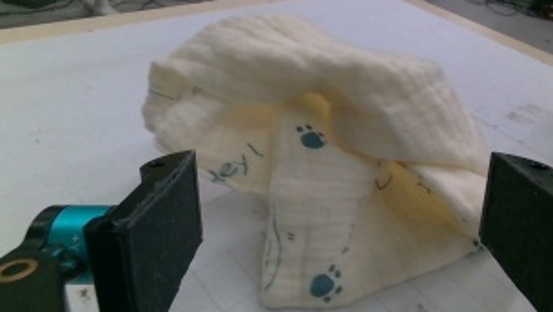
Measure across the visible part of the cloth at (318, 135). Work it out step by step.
Actual size ≈ 14.5 cm
Edge pixels: (241, 19), (411, 276)
Apparent size = √((411 − 241)² + (276 − 19)²) = 308 px
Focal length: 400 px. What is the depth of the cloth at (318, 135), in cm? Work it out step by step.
Distance = focal length × actual size ÷ apparent size = 400 × 14.5 ÷ 308 = 18.8 cm
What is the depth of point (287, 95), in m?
0.167
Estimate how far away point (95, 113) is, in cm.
25.5
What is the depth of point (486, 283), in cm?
19.6
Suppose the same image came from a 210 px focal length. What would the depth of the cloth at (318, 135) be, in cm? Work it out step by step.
Distance = focal length × actual size ÷ apparent size = 210 × 14.5 ÷ 308 = 9.9 cm
